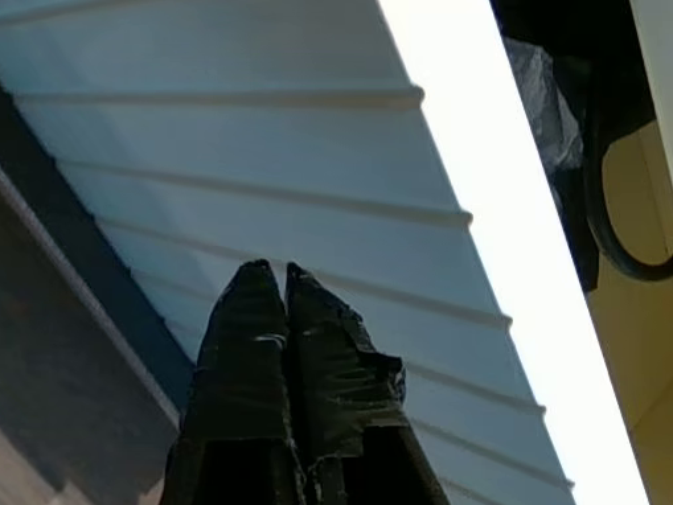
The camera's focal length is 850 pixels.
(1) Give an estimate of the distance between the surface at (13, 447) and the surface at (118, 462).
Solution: They're about 81 mm apart.
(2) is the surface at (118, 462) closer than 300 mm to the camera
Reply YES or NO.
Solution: NO
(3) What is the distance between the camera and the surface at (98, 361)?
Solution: Maybe 554 mm.
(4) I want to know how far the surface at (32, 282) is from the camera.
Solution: 516 mm.
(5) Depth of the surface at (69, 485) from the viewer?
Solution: Approximately 552 mm.
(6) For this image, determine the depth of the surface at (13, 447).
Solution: I'd estimate 521 mm.
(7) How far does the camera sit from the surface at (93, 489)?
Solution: Approximately 566 mm.
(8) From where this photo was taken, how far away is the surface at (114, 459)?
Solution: The depth is 574 mm.
